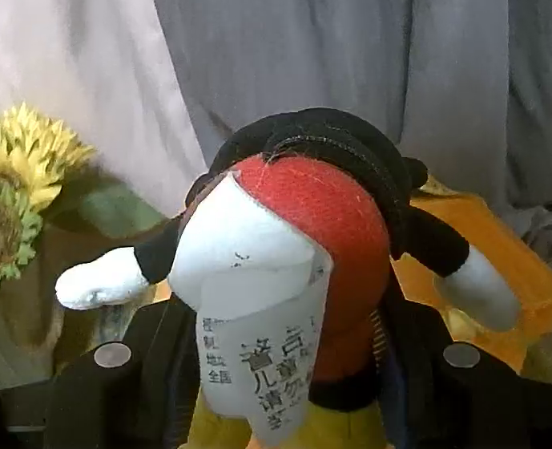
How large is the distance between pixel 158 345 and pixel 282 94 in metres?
0.358

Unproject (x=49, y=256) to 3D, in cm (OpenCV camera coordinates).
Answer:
(-19.0, 3.2, 38.6)

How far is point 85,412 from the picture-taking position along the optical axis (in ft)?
0.219

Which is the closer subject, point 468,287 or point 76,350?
point 468,287

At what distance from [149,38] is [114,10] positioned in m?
0.050

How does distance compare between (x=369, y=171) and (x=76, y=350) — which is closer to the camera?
(x=369, y=171)

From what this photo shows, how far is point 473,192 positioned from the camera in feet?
1.582

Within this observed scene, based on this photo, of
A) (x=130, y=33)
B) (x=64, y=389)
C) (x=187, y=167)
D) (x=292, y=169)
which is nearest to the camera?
(x=64, y=389)

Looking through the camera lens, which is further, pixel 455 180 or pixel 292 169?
pixel 455 180

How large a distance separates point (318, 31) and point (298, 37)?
28mm

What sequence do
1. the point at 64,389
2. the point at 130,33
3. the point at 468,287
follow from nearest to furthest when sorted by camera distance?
the point at 64,389 → the point at 468,287 → the point at 130,33

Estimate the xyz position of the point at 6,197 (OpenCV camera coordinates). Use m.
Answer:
(-0.178, -0.011, 0.292)

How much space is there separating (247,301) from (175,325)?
1.9cm

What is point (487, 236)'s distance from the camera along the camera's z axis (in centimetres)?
41.4

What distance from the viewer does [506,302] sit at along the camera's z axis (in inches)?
5.42

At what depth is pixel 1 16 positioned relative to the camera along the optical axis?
383 mm

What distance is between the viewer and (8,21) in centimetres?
38.6

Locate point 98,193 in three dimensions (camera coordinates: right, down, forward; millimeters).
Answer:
(-164, -25, 435)

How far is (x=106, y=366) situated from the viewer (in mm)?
78

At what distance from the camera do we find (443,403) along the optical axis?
76 millimetres

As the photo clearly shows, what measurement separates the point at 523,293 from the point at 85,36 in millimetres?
435

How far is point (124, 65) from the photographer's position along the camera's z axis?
0.451 meters
